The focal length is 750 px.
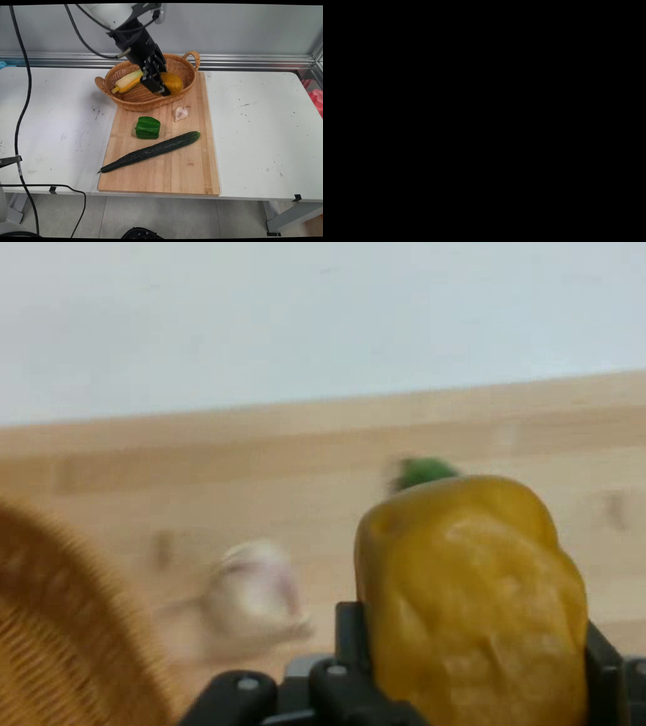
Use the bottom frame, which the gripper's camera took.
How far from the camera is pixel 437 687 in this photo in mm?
138

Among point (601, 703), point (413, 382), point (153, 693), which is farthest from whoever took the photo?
point (413, 382)

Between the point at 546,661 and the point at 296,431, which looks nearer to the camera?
the point at 546,661

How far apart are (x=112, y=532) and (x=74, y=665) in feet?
0.243

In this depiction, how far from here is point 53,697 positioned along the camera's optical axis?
37.1 cm

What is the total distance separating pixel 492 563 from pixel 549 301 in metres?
0.351

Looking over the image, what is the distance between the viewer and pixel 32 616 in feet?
1.245

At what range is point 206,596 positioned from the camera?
15.63 inches

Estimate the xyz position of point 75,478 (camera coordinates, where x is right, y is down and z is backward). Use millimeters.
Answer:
(-135, -3, -419)

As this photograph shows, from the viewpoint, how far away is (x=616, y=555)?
15.88 inches

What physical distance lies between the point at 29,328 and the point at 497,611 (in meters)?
0.379

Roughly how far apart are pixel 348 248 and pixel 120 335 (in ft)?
0.467

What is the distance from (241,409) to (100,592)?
13.8 centimetres

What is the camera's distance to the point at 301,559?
40.0 cm

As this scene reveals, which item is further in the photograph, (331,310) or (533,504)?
(331,310)

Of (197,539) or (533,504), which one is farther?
(197,539)

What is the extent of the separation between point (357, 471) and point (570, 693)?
0.283 metres

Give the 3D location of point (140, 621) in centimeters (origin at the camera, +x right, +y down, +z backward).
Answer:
(-8.0, 6.1, -33.5)

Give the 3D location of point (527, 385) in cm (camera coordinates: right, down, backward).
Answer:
(11.6, -5.5, -43.1)

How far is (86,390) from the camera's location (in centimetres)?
43.2

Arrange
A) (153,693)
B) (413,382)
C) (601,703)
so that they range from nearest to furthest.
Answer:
(601,703) < (153,693) < (413,382)

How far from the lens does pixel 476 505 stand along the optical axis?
6.16 inches

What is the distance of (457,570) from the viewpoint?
146 millimetres
